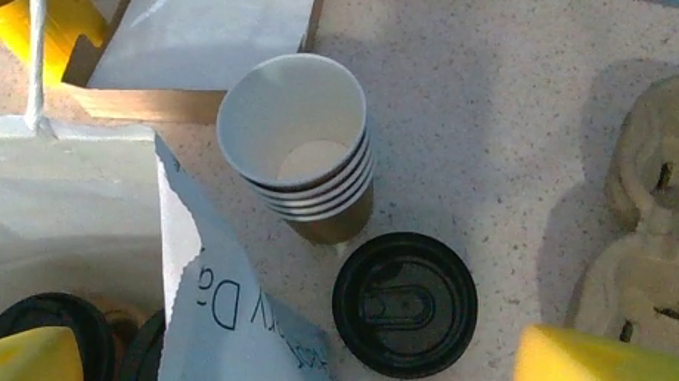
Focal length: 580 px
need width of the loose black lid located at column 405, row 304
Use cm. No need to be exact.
9 centimeters or so.
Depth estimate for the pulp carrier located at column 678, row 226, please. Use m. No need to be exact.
Roughly 0.31 meters from the viewpoint.
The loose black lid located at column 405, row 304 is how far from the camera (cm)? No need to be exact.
37 centimeters from the camera.
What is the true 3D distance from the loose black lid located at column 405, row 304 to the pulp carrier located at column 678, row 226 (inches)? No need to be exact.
The distance is about 6 inches.
